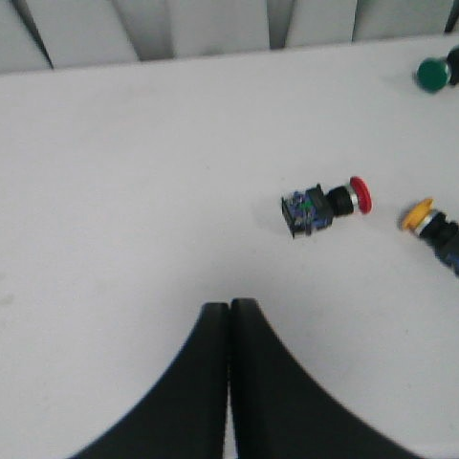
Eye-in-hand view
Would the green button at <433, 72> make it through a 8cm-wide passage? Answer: yes
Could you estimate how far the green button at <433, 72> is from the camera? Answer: It's 20.0in away.
